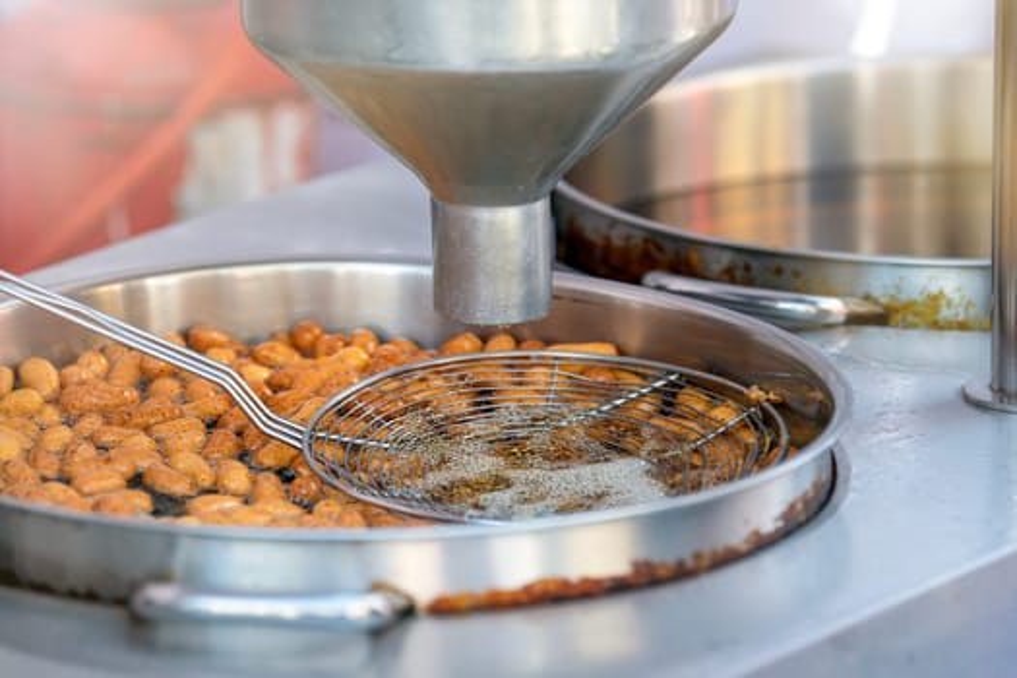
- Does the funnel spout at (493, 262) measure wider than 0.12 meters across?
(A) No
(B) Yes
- A
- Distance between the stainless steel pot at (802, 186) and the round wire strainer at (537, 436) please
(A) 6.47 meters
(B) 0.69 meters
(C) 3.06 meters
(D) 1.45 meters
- B
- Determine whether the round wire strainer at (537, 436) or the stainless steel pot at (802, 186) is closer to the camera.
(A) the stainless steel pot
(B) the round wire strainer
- B
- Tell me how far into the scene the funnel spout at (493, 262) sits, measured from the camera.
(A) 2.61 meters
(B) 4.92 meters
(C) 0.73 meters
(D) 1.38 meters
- D
